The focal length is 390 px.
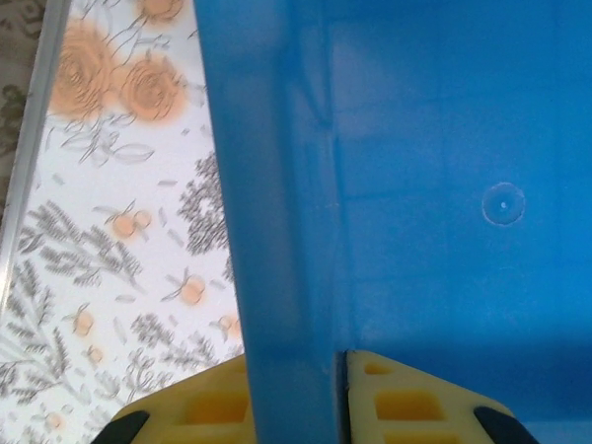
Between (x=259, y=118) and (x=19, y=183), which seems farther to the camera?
(x=19, y=183)

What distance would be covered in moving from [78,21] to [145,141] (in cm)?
6.5

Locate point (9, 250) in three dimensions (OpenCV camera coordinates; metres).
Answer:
(-0.159, 0.016, 0.214)

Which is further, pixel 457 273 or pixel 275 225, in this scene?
pixel 457 273

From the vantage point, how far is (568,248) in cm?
15.1

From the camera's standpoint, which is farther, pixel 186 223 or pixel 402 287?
pixel 186 223

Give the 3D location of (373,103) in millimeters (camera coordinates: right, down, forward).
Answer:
(30, -46, 147)

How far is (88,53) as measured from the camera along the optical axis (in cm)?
18.5

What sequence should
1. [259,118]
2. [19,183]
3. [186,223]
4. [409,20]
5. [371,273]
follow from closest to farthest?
[259,118] → [409,20] → [371,273] → [186,223] → [19,183]

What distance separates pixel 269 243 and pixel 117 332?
0.610 feet

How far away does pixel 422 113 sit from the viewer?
0.482ft

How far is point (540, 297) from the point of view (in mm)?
156

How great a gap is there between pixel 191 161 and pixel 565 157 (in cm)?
15.7

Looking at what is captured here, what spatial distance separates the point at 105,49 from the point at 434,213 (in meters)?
0.168

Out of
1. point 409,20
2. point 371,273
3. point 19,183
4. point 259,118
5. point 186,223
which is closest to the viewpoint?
point 259,118

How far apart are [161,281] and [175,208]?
0.039 meters

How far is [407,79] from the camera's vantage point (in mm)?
144

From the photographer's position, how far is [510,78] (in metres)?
0.141

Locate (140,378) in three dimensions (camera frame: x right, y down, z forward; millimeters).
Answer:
(-84, 84, 206)

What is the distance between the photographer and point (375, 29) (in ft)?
0.464

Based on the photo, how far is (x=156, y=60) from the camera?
178 millimetres

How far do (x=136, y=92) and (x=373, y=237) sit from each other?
0.423ft

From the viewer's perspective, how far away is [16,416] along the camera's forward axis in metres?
0.229
